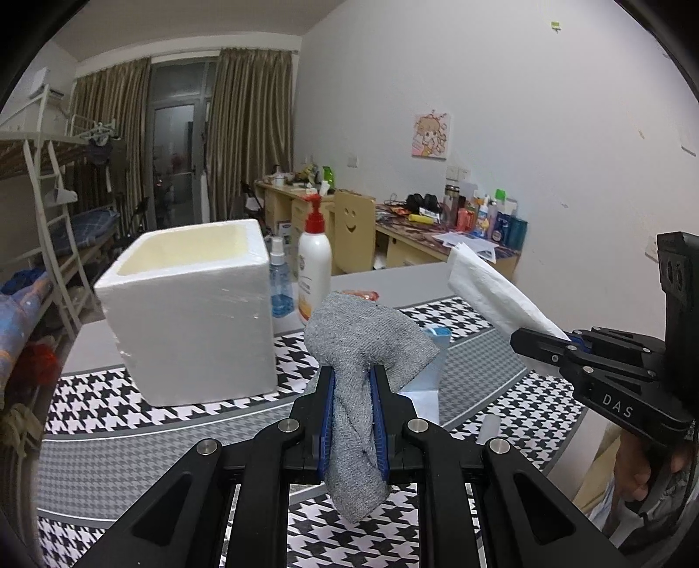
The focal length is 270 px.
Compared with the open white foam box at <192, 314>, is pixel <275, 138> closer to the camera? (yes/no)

no

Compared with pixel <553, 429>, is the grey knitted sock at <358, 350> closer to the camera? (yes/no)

yes

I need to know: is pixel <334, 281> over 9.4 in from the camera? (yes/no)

yes

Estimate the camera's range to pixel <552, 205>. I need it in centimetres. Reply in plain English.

Looking through the camera, pixel <552, 205> is about 90.0 cm away.

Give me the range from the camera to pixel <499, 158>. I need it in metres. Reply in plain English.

From where the picture was taken, pixel <499, 158> is about 1.058 m away.

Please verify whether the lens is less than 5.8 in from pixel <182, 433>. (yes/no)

no

